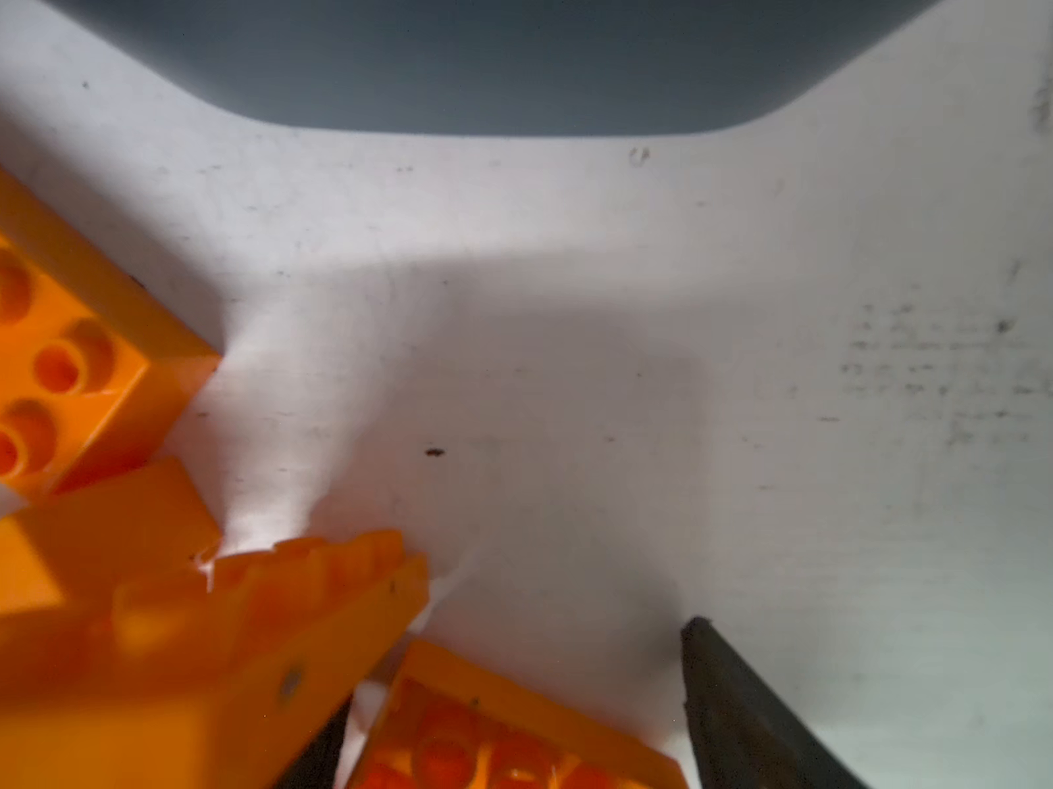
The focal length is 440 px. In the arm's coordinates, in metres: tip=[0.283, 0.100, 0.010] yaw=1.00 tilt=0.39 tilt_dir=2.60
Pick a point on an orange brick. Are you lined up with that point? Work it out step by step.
Orange brick: at (506, 738)
Going straight down, the gripper lands at: (521, 635)
Error right in the image ≈ -0.003 m
Error up in the image ≈ -0.014 m
Image right, in the arm's axes = (cos(yaw), sin(yaw)) = (cos(1.00), sin(1.00)) = (0.540, 0.841)
Image up, in the arm's axes = (-sin(yaw), cos(yaw)) = (-0.841, 0.540)
Move = error right * image right + error up * image up = -0.003 * (0.540, 0.841) + (-0.014) * (-0.841, 0.540) = (0.010, -0.010) m
New position = tip + move = (0.283, 0.100) + (0.010, -0.010) = (0.293, 0.090) m
Length of the move = sqrt(0.010^2 + (-0.010)^2) = 0.014 m
Lined up (within 0.02 m)? 0.014 < 0.02, so yes
